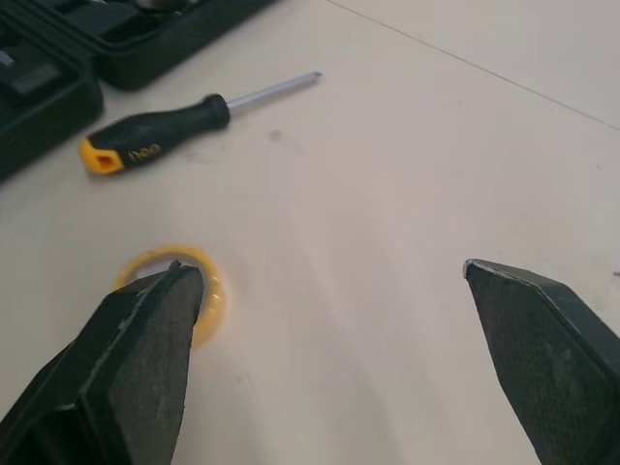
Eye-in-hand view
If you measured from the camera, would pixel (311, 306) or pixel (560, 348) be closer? The closer one is pixel (560, 348).
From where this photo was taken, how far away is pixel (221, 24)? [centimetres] The camera is 28 cm from pixel (221, 24).
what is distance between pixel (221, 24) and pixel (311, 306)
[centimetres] Just about 22 cm.
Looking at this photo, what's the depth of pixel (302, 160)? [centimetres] The depth is 24 cm.
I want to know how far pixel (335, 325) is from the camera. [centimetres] Roughly 18 cm.
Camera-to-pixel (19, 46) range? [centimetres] Roughly 24 cm.
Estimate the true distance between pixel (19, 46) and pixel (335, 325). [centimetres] That's roughly 26 cm.
